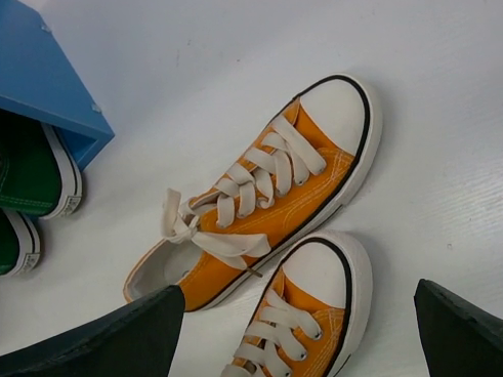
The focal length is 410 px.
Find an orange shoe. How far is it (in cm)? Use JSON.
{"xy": [306, 165], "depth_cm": 29.0}
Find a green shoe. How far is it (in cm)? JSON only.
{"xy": [31, 175], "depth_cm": 37.4}
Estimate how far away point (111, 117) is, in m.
0.422
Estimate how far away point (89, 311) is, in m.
0.420
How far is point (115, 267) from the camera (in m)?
0.411
